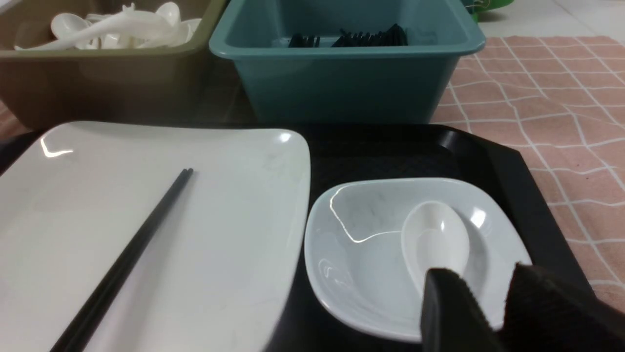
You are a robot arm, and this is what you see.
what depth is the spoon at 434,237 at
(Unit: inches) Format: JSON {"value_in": 11.7}
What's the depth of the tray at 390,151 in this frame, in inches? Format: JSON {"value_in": 15.7}
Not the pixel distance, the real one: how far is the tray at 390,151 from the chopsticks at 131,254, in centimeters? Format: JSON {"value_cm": 22.8}
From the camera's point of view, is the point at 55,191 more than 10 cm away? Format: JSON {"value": true}
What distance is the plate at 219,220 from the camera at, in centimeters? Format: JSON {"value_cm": 32.9}
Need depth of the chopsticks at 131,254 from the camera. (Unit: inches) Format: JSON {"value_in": 12.1}
